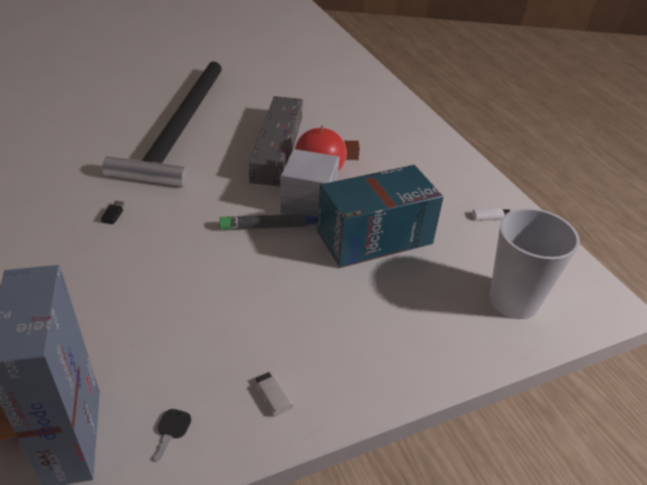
1. How much further from the camera does the cup located at [525, 270] appear to be than the box located at [47, 376]? Answer in a sentence.
Depth difference is 203 mm.
2. The hammer located at [166, 140] or the point at [80, 297]: which one is nearer the camera? Answer in a sentence.
The point at [80, 297] is closest.
3. In this picture, how far from the camera is the key located at [172, 428]? Tell me briefly.
About 560 mm.
4. I'd like to know how much farther the point at [491, 93] is than the point at [349, 203] from where the camera is. Tell me briefly.
1740 mm farther.
5. Report the depth value at the point at [405, 198]. Answer in a sentence.
It's roughly 716 mm from the lens.
